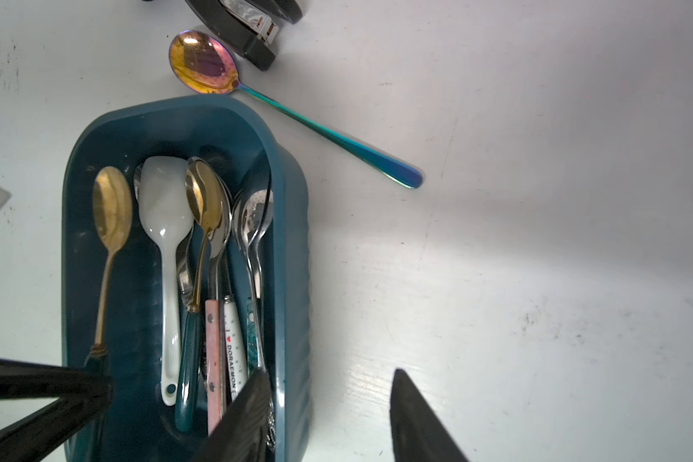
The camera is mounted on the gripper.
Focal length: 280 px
Would a rightward sideways sweep of the gripper, in the camera's view, be the direction that could clip the black stapler at pixel (234, 1)?
no
If the gripper moved sideways into the white spoon at pixel (165, 212), which side of the gripper, right or left, would trail behind the contact, as the camera sees it?
right
